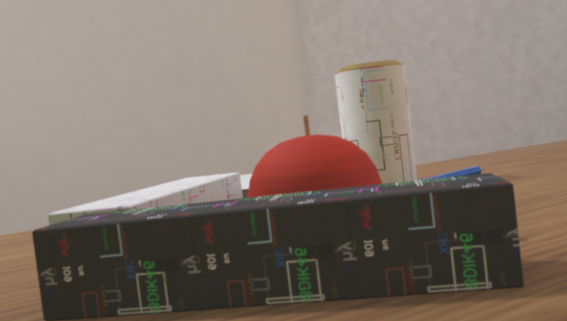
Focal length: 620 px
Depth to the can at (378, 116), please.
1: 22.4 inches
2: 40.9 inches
1
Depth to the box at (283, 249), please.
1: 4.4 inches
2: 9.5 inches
2
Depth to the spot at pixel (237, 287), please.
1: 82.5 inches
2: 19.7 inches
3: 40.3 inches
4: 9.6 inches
4
